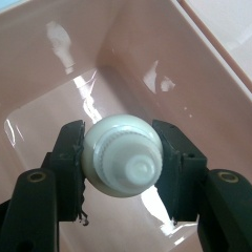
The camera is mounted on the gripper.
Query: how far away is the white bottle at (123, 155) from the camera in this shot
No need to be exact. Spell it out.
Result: Seventy-five millimetres.
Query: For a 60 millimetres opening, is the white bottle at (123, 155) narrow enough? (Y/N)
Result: Y.
